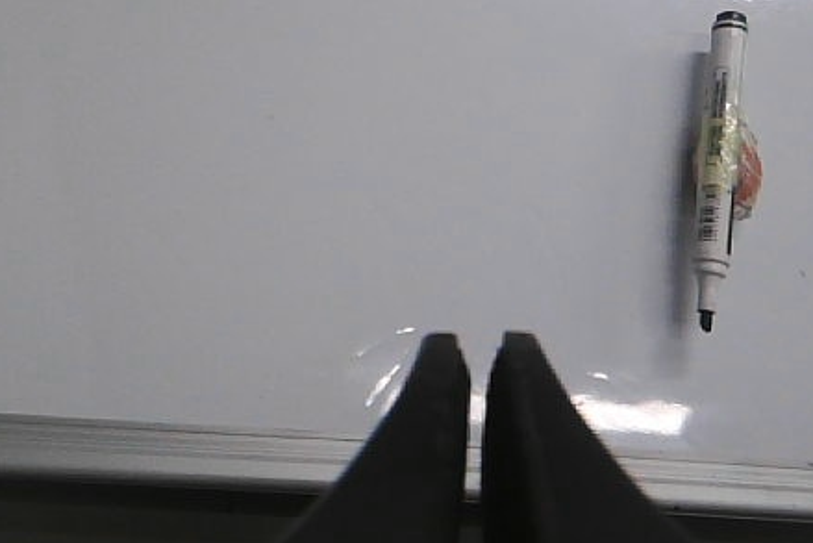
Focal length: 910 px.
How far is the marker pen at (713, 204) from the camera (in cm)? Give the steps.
True size ≈ 13.3 cm
Edge pixels: (702, 328), (731, 11)
Apparent size = √((731 - 702)² + (328 - 11)²) = 318 px
Depth = focal length × true size / apparent size = 910 × 13.3 / 318 = 38.1 cm
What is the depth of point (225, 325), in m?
0.339
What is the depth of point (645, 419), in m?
0.352
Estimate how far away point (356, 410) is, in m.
0.337
